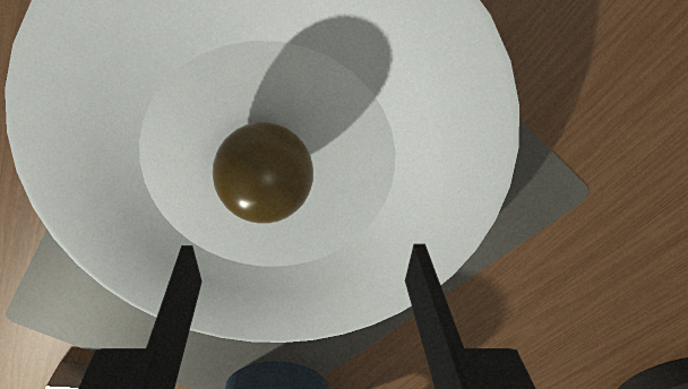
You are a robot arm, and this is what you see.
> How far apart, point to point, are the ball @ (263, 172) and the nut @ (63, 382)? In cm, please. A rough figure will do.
26
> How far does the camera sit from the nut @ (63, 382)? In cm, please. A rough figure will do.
25
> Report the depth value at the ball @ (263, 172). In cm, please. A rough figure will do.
14
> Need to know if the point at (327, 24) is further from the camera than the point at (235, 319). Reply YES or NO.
NO
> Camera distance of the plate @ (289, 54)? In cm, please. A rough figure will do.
16
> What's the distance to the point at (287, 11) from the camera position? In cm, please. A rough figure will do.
15
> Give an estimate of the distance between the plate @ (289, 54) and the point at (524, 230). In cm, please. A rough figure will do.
17
